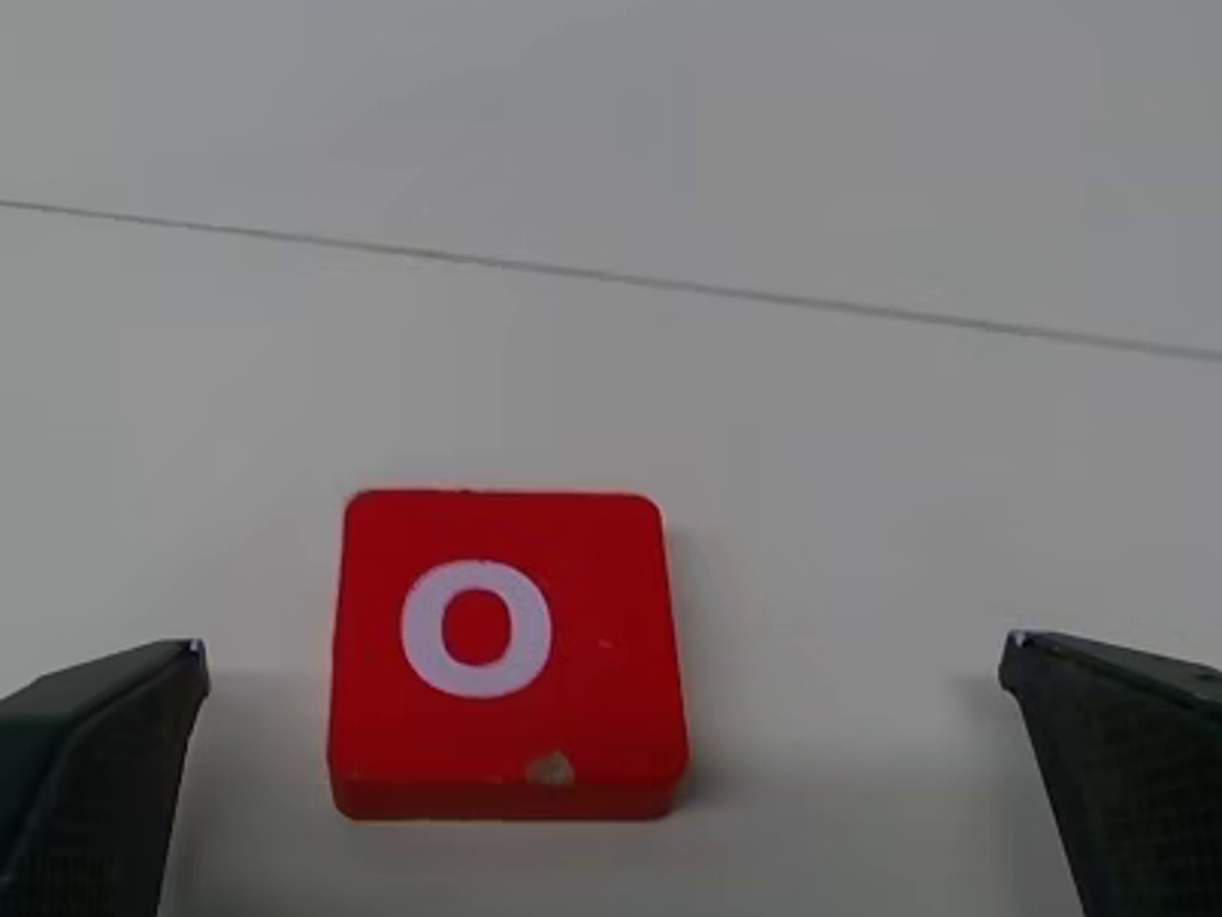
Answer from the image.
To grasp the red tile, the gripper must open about 1.2 inches.
